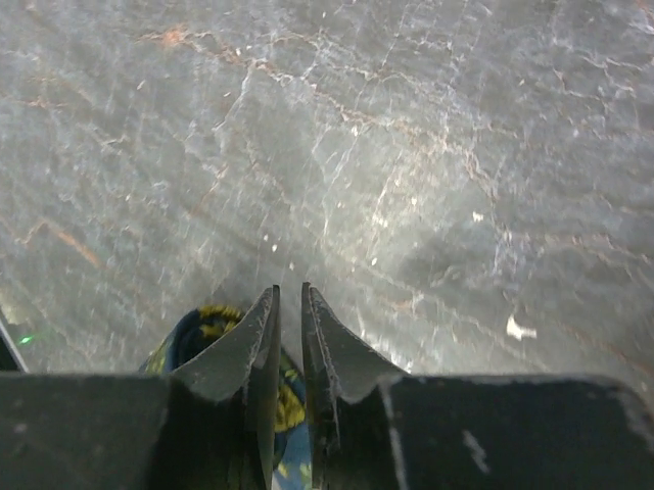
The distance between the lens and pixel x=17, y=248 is 36.8cm.
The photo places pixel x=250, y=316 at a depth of 11.2cm.
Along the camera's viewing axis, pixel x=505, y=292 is 17.7cm out.
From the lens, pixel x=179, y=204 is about 26.0cm away.
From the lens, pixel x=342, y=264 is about 21.0cm away.
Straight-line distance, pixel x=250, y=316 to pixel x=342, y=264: 10.2cm.
